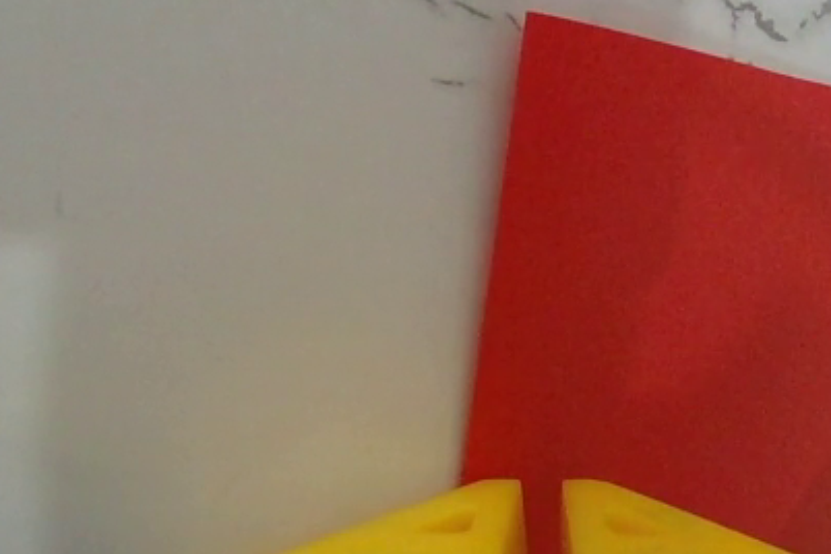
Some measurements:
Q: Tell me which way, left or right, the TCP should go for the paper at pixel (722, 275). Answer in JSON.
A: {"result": "right"}
